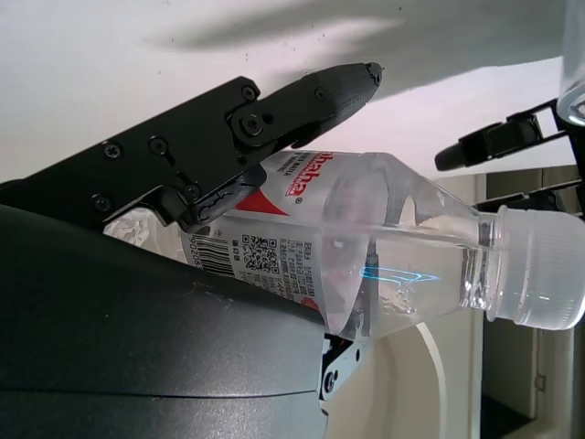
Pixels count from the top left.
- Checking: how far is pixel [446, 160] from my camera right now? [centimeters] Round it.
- Roughly 30 centimeters
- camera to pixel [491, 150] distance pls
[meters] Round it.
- Roughly 0.27 meters
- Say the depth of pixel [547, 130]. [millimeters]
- Roughly 247 millimeters
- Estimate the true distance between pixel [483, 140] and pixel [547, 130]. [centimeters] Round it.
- Roughly 4 centimeters
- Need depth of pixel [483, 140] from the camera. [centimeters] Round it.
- Roughly 27 centimeters
